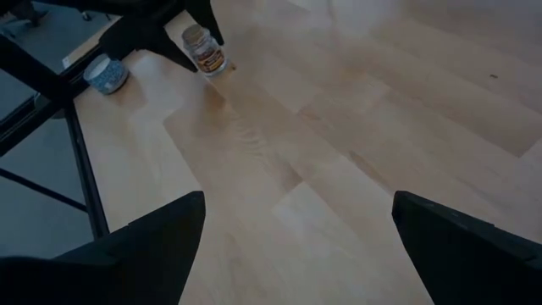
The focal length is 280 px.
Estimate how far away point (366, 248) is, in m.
0.214
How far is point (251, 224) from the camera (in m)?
0.258
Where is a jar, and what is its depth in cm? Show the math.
Position in the image: (201, 47)
Edges: (189, 28), (219, 71)
Size in the image = sqrt((219 - 189)^2 + (71 - 28)^2) = 52 px
True size ≈ 6.7 cm
Depth = focal length * true size / size in the image = 280 * 6.7 / 52 = 36.1 cm
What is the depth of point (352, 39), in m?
0.330
